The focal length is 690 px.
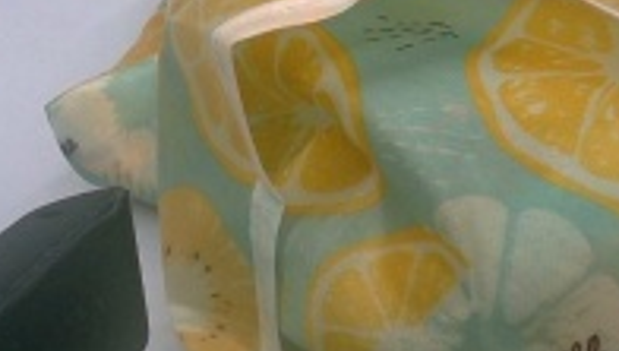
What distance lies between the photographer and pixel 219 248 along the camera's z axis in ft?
0.423

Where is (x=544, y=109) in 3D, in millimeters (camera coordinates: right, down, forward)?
(37, -10, 104)

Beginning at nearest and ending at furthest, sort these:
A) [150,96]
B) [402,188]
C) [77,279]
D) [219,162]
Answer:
[77,279]
[402,188]
[219,162]
[150,96]

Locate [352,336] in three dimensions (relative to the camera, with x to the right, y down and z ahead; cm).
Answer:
(0.7, 2.6, 10.7)

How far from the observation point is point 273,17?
11.0cm

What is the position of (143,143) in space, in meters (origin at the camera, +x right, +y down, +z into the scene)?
(-0.037, -0.007, 0.163)

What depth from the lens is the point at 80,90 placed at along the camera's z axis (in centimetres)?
16.8

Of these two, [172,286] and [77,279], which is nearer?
[77,279]

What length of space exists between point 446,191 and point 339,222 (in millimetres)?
22

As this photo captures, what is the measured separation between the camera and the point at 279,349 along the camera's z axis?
0.125 metres

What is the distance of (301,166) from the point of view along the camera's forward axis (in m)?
0.126

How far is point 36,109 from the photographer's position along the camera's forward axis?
0.211 m

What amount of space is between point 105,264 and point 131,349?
1.4 centimetres

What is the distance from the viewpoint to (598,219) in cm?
9.3

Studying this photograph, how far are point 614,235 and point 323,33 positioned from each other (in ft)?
0.177

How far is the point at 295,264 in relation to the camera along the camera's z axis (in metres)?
0.117

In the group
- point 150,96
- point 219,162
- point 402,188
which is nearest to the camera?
point 402,188

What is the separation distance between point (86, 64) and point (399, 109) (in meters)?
0.139

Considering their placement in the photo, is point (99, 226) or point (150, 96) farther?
point (150, 96)

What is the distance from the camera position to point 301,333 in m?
0.116

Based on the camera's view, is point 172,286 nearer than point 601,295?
No

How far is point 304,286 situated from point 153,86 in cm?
7.4
